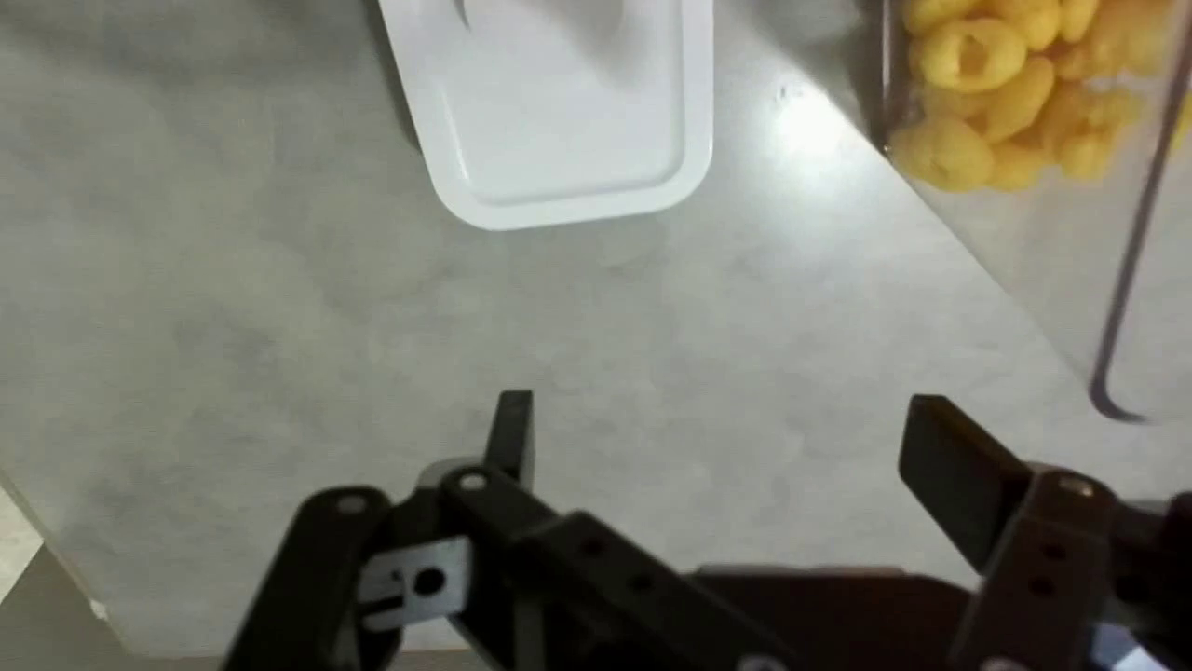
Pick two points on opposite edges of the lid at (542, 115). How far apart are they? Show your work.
Physical size ≈ 12.2 cm
Edge pixels: (410, 115), (713, 115)
Size in the image = 713 - 410 = 303 px
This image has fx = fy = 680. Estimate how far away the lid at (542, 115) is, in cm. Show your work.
Depth = focal length · physical size / size in the image = 680 · 12.2 / 303 = 27.4 cm
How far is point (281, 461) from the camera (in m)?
0.400
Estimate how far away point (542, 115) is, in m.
0.276
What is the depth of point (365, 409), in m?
0.375
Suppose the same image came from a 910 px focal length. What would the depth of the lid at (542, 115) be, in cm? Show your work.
Depth = focal length · physical size / size in the image = 910 · 12.2 / 303 = 36.6 cm
